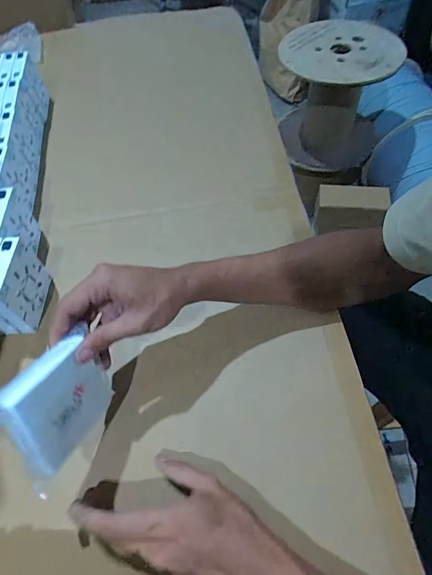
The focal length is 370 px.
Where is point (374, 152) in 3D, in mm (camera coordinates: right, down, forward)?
(521, -446, 1207)

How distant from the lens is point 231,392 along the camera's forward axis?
0.41 metres

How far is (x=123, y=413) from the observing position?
0.41 metres

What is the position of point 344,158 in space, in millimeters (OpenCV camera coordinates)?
(448, -450, 1283)

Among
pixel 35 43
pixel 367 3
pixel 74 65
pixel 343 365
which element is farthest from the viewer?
pixel 367 3

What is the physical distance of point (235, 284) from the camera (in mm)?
388

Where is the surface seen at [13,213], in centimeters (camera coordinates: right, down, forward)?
(-26.7, -9.8, 48.4)

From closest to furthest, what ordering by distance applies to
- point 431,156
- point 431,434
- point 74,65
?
point 431,434
point 74,65
point 431,156

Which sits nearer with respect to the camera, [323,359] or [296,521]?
[296,521]

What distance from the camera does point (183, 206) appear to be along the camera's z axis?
1.848 feet

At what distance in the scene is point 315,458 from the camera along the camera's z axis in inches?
14.32

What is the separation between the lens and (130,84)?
1.04 meters

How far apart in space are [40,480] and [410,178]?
126.8 centimetres

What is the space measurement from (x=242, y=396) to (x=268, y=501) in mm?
103

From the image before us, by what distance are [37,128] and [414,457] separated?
2.585 ft

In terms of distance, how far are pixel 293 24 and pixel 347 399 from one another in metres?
1.89

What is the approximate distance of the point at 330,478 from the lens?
352mm

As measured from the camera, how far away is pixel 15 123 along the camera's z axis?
57.2cm

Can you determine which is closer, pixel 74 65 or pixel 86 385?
pixel 86 385

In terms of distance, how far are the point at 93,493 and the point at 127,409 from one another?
85mm

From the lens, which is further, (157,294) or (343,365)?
(343,365)

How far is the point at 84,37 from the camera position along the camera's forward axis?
0.85 m

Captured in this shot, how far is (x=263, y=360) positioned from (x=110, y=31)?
2.818 ft
